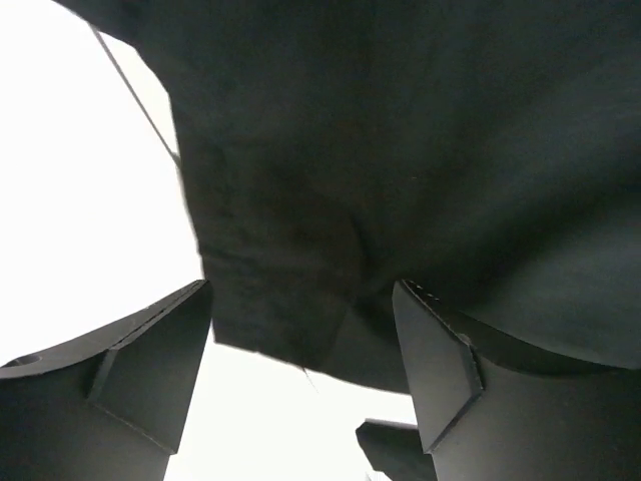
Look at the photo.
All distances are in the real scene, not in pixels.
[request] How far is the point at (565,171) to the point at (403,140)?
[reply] 52mm
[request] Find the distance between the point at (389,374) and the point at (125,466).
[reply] 152mm
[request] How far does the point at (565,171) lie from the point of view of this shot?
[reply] 120mm
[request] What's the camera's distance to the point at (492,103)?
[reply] 120mm
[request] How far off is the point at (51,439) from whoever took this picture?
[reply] 63mm
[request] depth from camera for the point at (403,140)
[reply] 137mm
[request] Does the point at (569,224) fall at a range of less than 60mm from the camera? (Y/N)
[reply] N
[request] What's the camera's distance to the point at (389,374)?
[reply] 211mm
